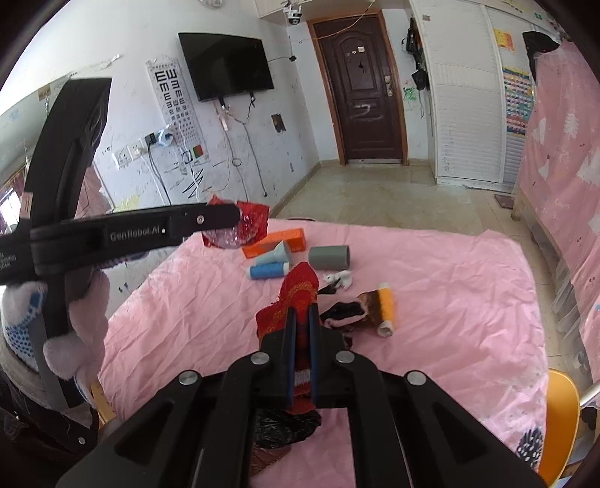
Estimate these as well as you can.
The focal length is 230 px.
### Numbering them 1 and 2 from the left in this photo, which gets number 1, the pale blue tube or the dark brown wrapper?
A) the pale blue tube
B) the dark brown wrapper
A) the pale blue tube

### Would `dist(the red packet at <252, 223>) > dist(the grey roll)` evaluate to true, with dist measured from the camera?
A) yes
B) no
B) no

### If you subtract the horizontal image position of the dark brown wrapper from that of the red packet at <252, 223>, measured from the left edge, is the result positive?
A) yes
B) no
B) no

